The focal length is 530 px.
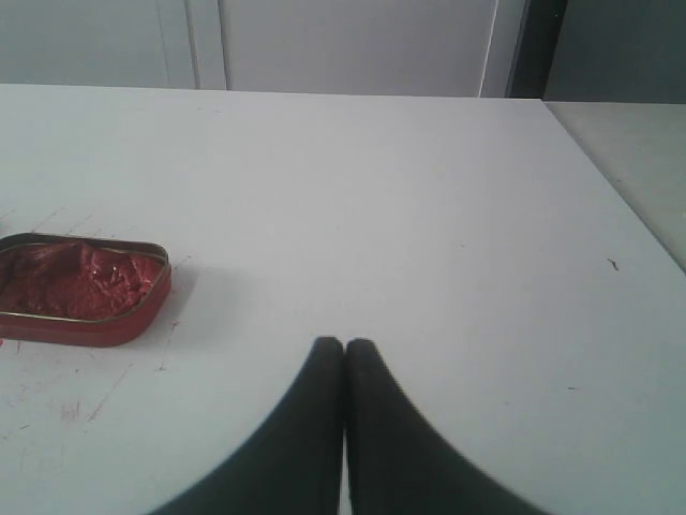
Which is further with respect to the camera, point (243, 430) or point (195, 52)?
point (195, 52)

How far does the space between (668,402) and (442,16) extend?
705 mm

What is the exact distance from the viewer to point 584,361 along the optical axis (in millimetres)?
334

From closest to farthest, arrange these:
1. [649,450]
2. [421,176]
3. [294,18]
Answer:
1. [649,450]
2. [421,176]
3. [294,18]

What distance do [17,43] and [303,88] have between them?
0.47 meters

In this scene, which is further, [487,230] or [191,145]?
[191,145]

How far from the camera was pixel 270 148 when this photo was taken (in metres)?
0.57

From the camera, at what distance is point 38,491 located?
26.0cm

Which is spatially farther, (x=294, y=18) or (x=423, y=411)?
(x=294, y=18)

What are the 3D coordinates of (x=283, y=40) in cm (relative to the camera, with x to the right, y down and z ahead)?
(-9.6, -31.6, 87.2)

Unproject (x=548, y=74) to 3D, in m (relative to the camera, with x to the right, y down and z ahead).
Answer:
(0.342, -0.262, 0.883)

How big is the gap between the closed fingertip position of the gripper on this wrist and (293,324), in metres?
0.24

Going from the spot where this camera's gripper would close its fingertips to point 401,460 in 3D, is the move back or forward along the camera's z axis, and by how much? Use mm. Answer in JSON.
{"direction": "back", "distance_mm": 52}

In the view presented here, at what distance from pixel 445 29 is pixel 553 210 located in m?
0.50

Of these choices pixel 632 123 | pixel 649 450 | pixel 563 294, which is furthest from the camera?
pixel 632 123

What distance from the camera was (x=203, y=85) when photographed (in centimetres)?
90.8

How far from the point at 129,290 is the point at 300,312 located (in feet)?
0.39

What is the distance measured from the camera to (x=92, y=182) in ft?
1.65

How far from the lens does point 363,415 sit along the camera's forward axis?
0.269 ft

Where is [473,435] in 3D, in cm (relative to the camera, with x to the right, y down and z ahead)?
(7.1, 11.0, 29.0)

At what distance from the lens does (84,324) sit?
1.082ft

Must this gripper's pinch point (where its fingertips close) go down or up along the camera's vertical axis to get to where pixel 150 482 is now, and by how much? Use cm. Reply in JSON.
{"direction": "down", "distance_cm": 9.2}

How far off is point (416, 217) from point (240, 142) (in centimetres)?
22.9

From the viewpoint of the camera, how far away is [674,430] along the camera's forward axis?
0.29 metres

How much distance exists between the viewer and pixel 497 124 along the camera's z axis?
0.63 meters

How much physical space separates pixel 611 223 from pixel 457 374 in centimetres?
23.5

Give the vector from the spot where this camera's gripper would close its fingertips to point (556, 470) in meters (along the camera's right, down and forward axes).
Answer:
(0.111, 0.090, 0.154)
